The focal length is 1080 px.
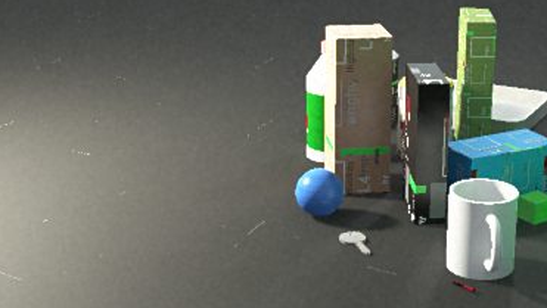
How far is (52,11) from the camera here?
2.40 m

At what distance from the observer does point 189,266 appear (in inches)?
45.47

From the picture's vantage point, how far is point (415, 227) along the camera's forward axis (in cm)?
124.0

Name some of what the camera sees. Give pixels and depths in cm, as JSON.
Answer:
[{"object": "box", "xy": [425, 142], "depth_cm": 121.4}, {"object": "mug", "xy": [481, 229], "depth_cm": 109.0}]

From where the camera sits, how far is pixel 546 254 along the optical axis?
3.820 ft

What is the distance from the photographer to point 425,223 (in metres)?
1.25

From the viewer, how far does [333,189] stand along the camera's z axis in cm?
124.9

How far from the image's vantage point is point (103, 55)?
6.637ft
